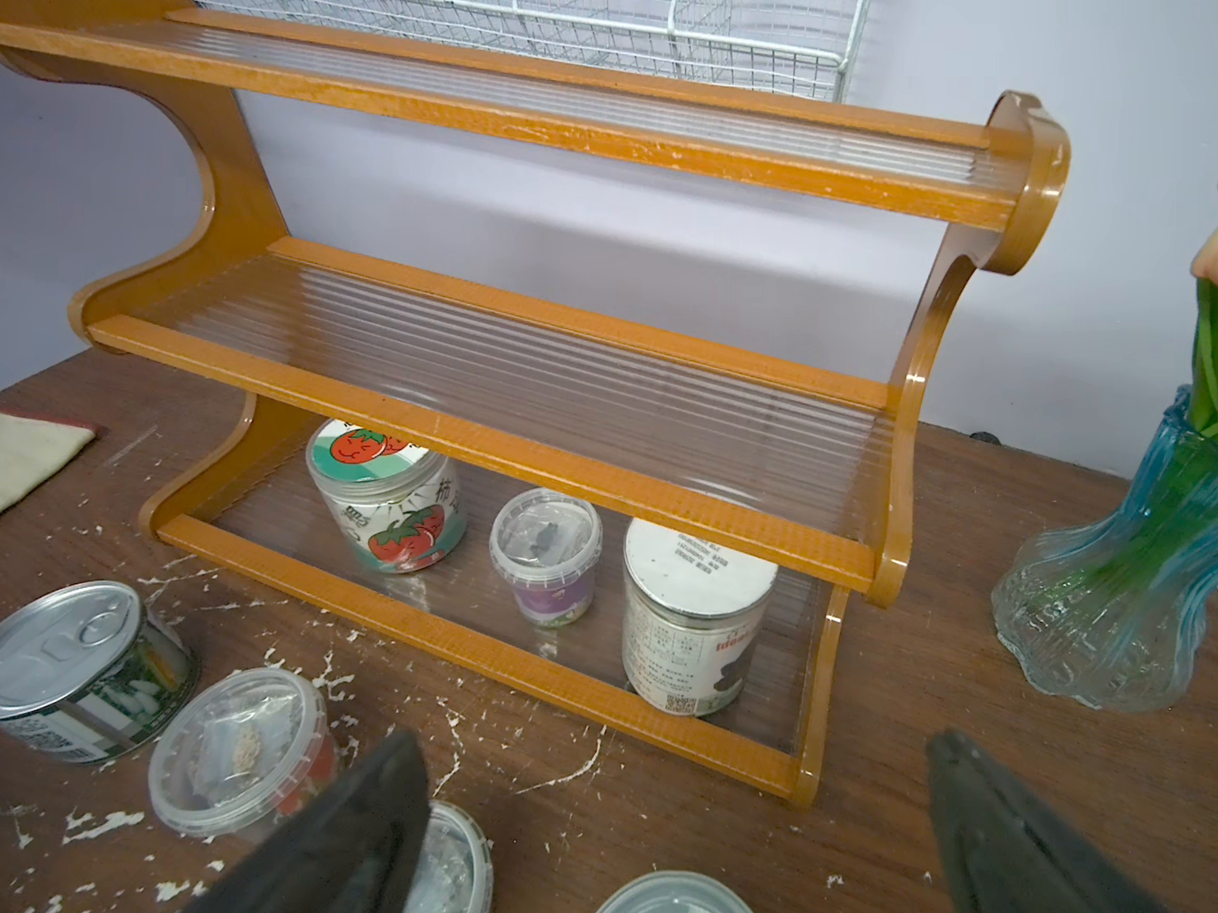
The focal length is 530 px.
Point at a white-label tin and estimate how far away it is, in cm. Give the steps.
Location: (689, 619)
Endpoints: (624, 607), (756, 647)
Size in pixels = √((756 - 624)² + (647 - 607)²) = 138 px
Actual size ≈ 7.5 cm
Depth = focal length × actual size / size in pixels = 530 × 7.5 / 138 = 28.8 cm
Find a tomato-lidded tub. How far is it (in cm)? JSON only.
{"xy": [388, 503], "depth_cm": 34.5}
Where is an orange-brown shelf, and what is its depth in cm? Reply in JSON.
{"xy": [483, 372], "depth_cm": 33.0}
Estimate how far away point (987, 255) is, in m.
0.18
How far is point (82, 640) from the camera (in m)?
0.29
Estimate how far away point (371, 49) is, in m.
0.29
